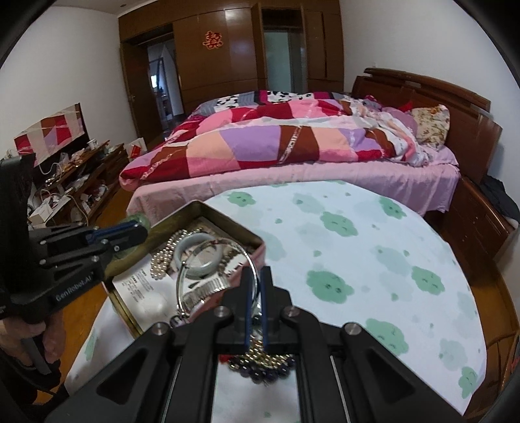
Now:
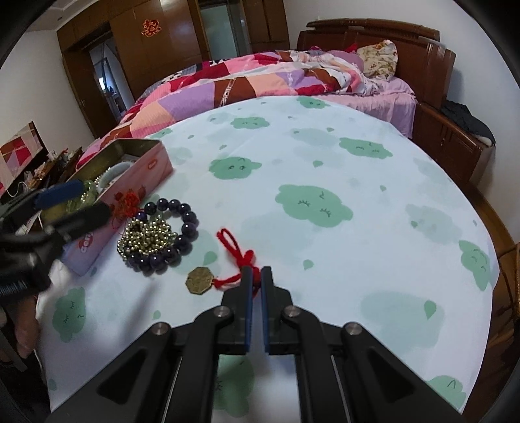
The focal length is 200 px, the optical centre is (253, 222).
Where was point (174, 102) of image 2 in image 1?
[237, 139]
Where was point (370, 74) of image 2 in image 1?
[422, 140]
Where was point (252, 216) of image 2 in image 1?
hidden
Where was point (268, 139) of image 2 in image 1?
[358, 255]
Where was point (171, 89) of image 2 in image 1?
[232, 119]
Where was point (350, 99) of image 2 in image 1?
[402, 168]
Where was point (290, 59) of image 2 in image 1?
[350, 111]
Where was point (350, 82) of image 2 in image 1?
[405, 150]
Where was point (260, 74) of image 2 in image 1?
[324, 127]
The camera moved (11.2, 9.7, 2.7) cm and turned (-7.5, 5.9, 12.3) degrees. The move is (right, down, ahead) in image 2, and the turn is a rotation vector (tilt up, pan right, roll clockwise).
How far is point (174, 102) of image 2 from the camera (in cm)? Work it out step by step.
Match in image 1: (237, 139)
Lens distortion: too large to triangulate
Depth ≈ 69.6 cm
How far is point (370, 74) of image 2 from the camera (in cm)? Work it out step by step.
Match in image 1: (422, 140)
Lens distortion: too large to triangulate
Depth ≈ 87.8 cm
